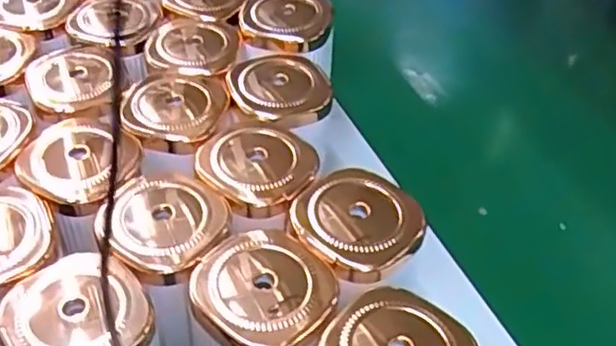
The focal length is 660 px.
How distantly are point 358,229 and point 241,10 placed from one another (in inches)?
6.98

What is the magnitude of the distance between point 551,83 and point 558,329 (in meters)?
0.230

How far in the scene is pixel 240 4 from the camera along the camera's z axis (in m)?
0.414

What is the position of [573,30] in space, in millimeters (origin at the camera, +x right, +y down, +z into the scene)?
(243, -131, 632)

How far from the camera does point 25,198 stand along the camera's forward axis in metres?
0.287

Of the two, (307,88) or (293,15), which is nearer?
(307,88)

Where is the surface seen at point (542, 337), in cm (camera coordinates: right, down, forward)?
(21.6, 15.3, 63.2)

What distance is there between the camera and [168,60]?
37.3cm

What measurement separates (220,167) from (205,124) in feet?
0.112

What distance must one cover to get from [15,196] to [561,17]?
20.69 inches

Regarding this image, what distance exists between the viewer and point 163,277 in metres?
0.268

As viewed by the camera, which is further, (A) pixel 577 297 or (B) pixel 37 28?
(A) pixel 577 297

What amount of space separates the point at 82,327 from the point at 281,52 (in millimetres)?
207

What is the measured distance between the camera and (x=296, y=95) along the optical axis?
1.166 feet

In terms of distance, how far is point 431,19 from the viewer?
683 mm

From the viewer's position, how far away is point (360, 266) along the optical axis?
27.7 centimetres

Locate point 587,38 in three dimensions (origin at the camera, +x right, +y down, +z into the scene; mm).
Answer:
(255, -124, 629)

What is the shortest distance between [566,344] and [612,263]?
0.085 meters

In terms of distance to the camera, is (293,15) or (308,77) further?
(293,15)

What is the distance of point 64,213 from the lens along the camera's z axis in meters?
0.293

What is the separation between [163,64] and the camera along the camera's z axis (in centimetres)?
37.2

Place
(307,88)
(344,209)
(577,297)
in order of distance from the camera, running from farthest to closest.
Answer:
(577,297), (307,88), (344,209)

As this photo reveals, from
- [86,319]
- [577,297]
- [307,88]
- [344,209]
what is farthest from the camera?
[577,297]
